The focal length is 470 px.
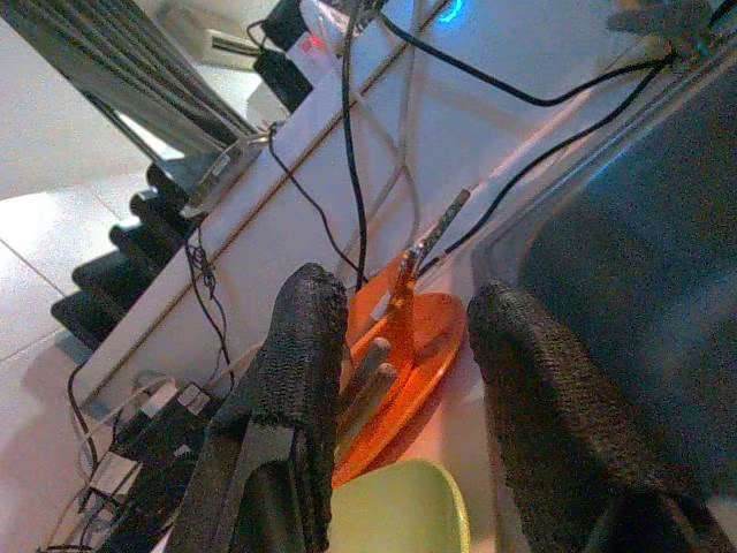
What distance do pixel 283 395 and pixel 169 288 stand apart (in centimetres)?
58.6

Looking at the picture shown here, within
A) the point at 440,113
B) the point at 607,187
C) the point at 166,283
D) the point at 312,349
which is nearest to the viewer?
the point at 312,349

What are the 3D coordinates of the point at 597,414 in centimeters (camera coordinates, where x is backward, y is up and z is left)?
(-6.3, -1.8, -3.0)

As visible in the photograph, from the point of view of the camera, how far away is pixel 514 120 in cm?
46.7

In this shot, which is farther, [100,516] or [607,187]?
[100,516]

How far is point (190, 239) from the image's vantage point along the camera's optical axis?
1.842 ft

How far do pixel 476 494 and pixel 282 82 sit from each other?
0.502 m

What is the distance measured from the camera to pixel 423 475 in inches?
8.34

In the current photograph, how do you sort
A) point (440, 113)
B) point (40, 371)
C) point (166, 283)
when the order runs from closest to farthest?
1. point (440, 113)
2. point (166, 283)
3. point (40, 371)

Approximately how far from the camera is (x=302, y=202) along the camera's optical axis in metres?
0.532

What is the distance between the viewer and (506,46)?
44.1 cm

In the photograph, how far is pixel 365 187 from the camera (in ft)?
1.673

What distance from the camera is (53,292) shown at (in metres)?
0.798

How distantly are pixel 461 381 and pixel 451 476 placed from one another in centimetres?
7.6

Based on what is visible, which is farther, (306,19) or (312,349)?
(306,19)

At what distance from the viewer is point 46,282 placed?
801mm

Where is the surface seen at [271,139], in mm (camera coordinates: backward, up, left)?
(-508, 152, 110)

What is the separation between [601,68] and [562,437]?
0.475 metres

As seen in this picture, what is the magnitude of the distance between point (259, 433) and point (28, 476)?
2.470ft

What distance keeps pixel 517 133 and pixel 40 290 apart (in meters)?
0.795

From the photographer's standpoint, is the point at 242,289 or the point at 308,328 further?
the point at 242,289

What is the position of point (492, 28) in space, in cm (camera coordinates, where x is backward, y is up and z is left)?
(-43.6, 23.7, -11.4)

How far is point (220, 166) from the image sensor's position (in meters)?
0.489
